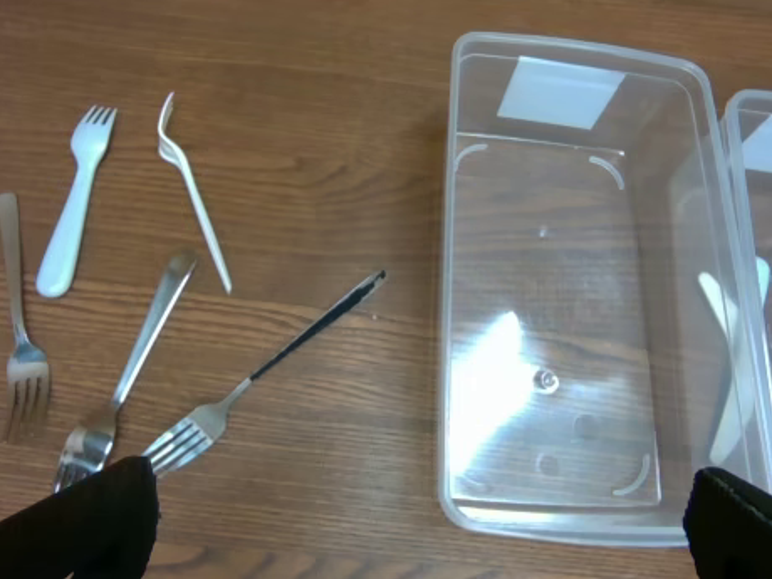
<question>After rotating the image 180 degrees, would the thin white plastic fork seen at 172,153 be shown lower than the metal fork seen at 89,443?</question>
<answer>Yes</answer>
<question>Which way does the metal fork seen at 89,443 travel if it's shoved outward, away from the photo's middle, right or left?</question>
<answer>Left</answer>
